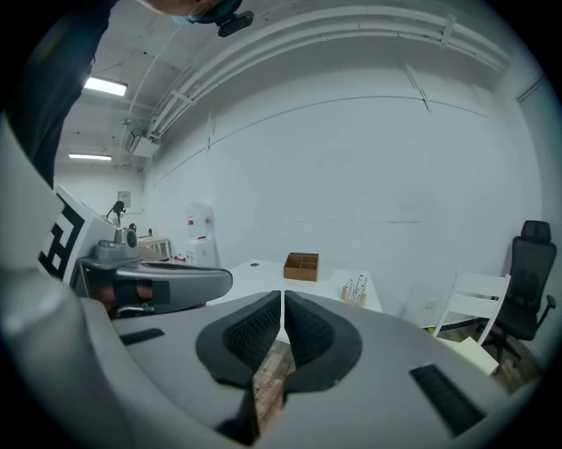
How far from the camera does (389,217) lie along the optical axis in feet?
2.68

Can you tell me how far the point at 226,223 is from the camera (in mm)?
1480

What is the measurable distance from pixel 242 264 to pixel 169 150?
319.7cm

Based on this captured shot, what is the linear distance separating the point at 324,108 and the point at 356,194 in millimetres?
814

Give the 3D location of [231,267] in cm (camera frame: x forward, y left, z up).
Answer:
(152.0, 61.7, -52.1)

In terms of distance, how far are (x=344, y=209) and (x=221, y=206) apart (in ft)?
4.32

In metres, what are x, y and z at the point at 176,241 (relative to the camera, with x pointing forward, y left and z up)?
(2.160, 2.023, -0.333)

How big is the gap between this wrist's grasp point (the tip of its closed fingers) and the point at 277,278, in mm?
704

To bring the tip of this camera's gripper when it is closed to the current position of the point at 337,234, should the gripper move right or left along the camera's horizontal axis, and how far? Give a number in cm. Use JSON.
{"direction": "right", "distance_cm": 44.1}

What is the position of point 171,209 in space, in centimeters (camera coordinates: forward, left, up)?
(216.5, 216.9, 30.0)

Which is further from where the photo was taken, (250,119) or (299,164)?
(250,119)

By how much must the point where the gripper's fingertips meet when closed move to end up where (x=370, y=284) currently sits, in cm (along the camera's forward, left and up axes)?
(49.3, -47.8, -27.0)

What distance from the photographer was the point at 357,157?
2.850ft

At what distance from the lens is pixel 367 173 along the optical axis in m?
0.85

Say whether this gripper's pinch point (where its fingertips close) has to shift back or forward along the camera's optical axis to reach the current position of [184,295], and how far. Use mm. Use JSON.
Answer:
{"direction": "back", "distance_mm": 23}

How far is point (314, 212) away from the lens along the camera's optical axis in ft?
3.45

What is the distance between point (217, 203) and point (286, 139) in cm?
108.1

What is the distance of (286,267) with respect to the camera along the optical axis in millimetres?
776

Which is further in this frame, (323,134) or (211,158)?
(211,158)

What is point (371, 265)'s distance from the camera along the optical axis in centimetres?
88.9

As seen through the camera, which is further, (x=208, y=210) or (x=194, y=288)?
(x=208, y=210)

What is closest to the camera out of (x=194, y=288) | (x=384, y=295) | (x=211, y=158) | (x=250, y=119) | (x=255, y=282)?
(x=194, y=288)

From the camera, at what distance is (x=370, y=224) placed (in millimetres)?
881

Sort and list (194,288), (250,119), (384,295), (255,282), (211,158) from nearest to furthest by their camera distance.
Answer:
(194,288) < (255,282) < (384,295) < (250,119) < (211,158)

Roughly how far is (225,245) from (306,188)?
114.8 centimetres

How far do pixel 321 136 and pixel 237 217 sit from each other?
113.9 centimetres

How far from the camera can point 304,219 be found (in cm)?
109.4
